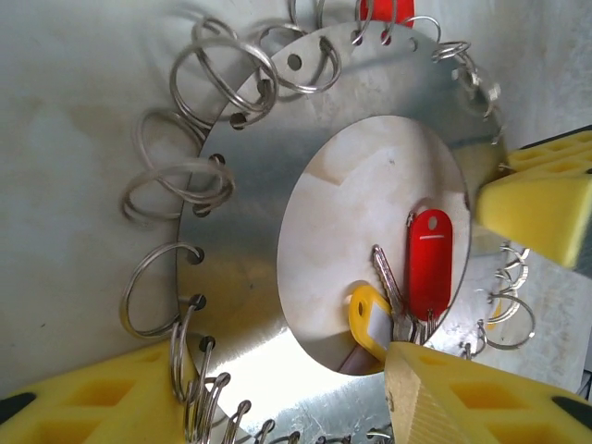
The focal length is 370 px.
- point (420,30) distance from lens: 140 millimeters
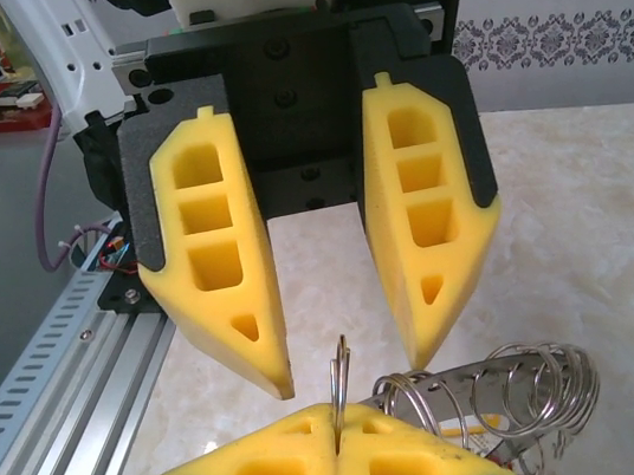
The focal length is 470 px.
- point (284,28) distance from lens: 122 millimeters
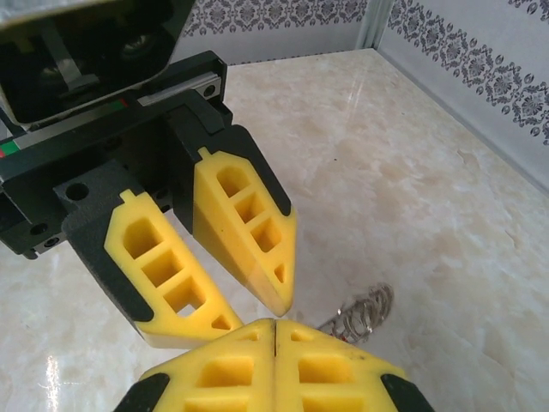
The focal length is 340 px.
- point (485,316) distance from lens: 364 millimeters
